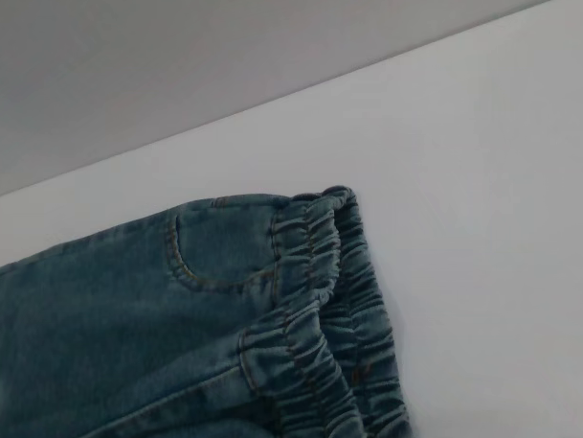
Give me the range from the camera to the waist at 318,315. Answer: 0.283 meters
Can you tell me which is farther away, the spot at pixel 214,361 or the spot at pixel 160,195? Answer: The spot at pixel 160,195
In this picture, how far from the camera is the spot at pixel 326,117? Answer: 0.419 meters
